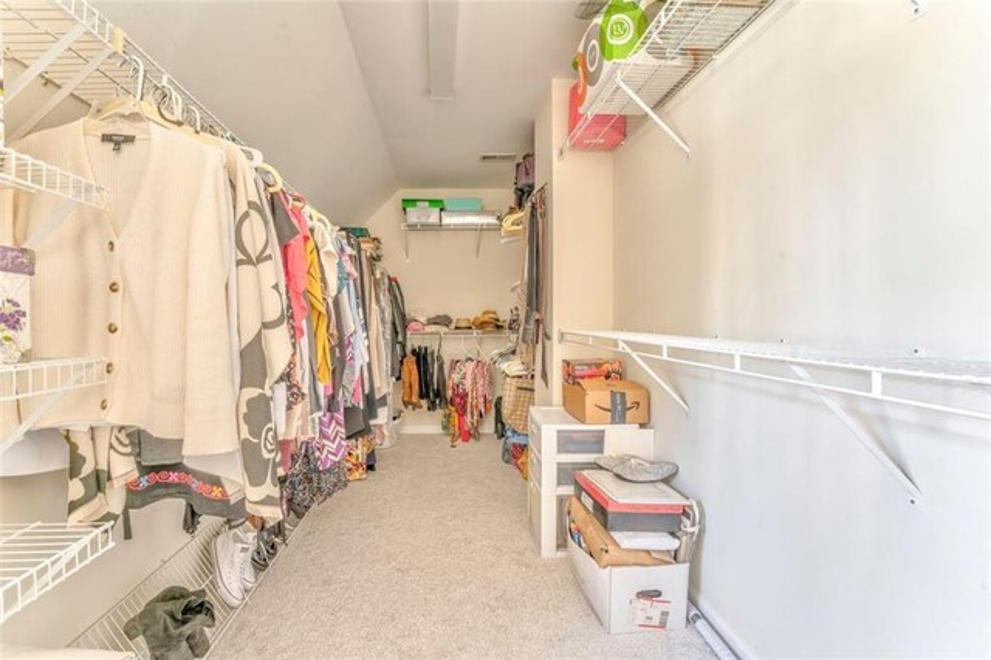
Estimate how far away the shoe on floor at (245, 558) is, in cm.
178.8
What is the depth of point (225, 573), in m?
1.71
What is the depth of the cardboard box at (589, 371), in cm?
239.5
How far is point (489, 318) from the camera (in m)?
4.40
